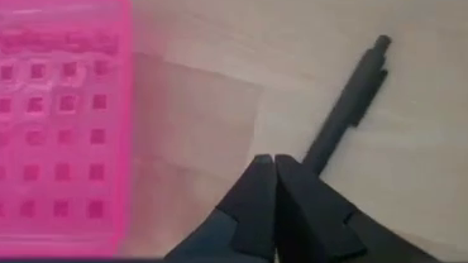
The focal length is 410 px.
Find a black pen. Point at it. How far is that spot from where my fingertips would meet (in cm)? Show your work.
Where the fingertips would meet: pixel (272, 176), depth ≈ 10.9 cm
Black pen: pixel (342, 120), depth ≈ 18.4 cm
Forward = object depth − fingertip depth = 18.4 − 10.9 = 7.5 cm
Right of the fingertips ≈ 3.8 cm
Down from the fingertips ≈ -1.2 cm
Straight-line distance = √(forward² + right² + down²) = √(7.5² + 3.8² + (-1.2)²) = 8.5 cm
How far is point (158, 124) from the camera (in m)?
0.199
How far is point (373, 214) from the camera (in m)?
0.178
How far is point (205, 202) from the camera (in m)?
0.189
